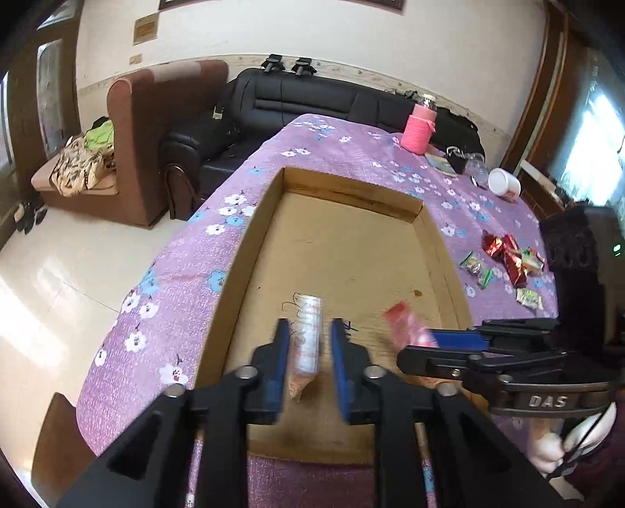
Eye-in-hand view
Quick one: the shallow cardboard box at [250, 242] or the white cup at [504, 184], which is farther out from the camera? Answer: white cup
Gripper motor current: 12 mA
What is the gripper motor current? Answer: The gripper motor current is 12 mA.
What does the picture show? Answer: A black gripper is held over an open cardboard box with small packets in it, on a table with a floral cloth, with sofas in the background.
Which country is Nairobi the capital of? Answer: Kenya
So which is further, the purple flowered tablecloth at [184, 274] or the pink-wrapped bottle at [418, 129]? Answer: pink-wrapped bottle
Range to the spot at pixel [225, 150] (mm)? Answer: 1200
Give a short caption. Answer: Gripper reaching over a cardboard tray
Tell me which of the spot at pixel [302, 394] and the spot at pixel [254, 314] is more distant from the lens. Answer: spot at pixel [254, 314]
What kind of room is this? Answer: A living room
